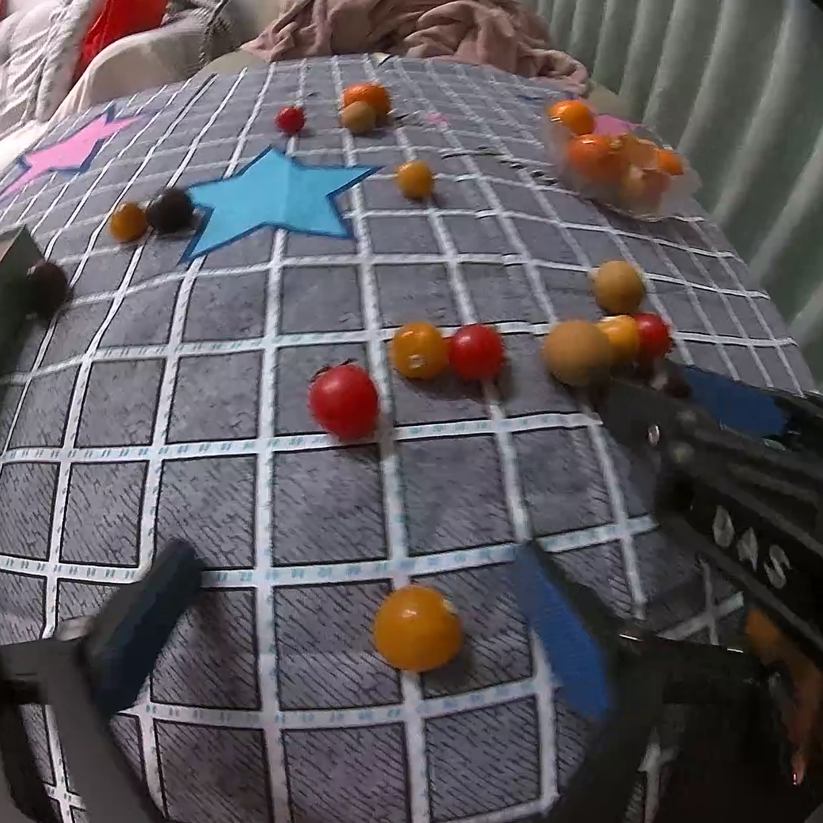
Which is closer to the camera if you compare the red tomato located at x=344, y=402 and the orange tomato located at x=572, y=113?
The red tomato is closer.
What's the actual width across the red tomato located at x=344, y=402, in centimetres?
About 2.1 cm.
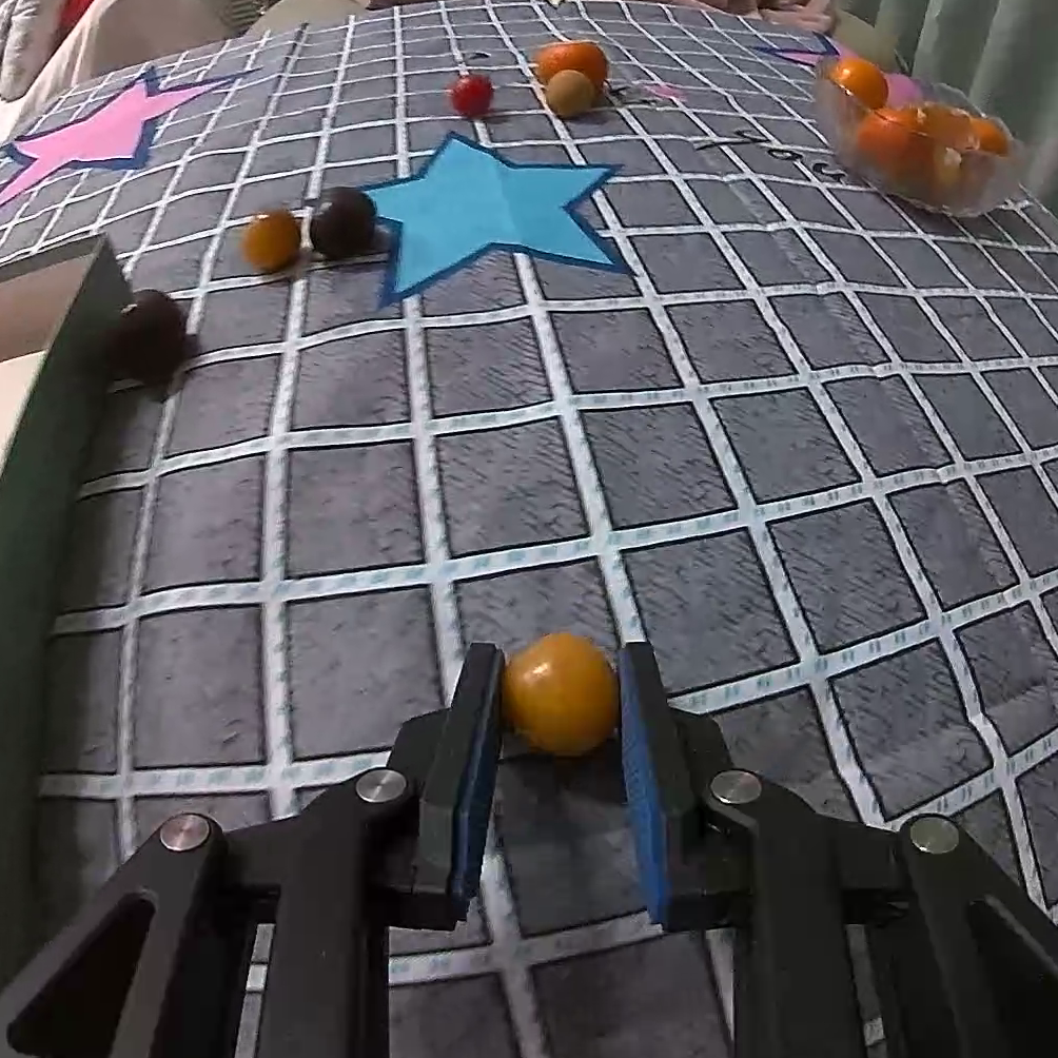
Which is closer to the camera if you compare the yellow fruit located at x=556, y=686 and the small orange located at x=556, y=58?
The yellow fruit is closer.
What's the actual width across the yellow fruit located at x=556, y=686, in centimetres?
About 2.1 cm.
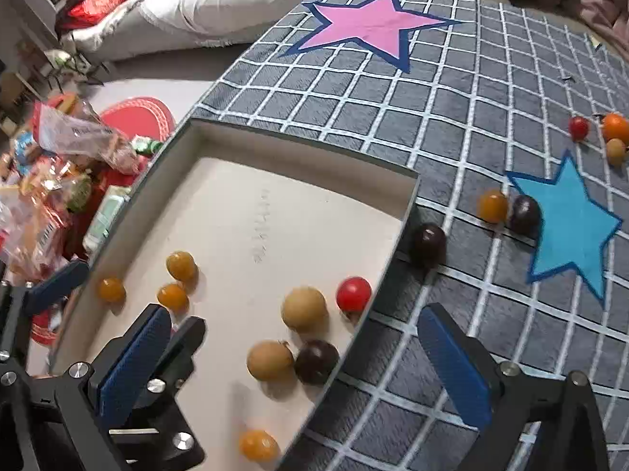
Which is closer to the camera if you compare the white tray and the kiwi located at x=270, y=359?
The kiwi is closer.
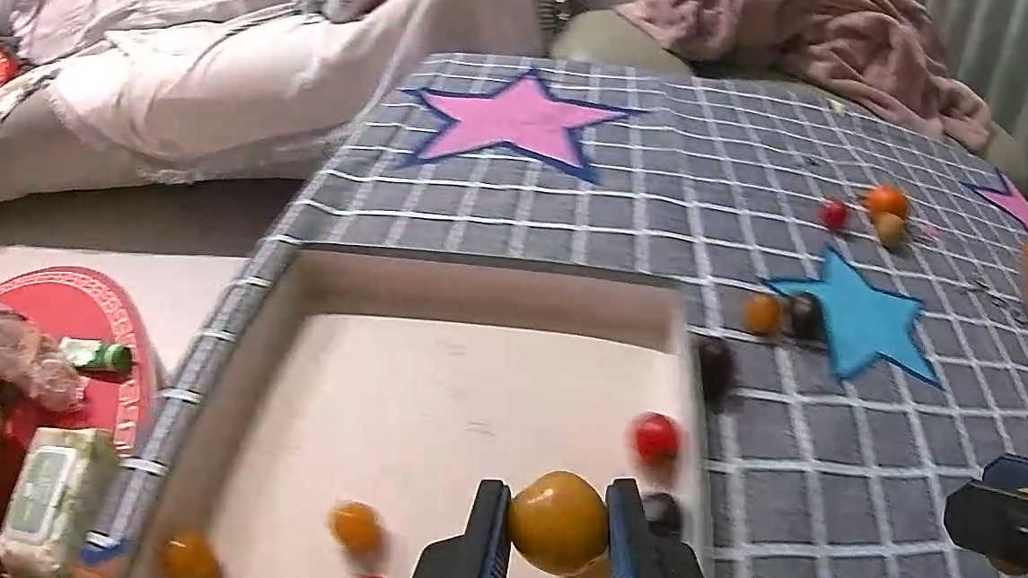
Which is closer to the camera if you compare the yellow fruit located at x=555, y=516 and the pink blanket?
The yellow fruit is closer.
